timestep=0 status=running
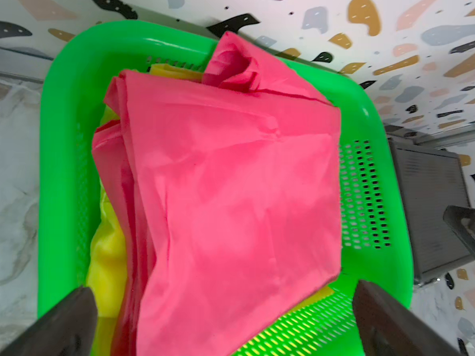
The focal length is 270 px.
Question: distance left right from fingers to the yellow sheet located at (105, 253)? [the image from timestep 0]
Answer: Close to 8.5 cm left.

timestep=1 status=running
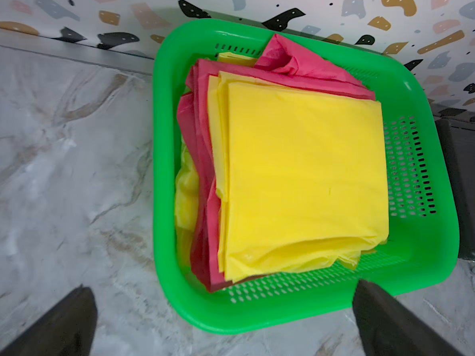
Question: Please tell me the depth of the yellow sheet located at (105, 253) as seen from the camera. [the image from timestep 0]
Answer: About 19.1 cm from the camera.

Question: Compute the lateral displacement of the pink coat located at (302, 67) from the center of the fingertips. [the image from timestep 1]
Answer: I'd say 8.2 cm right.

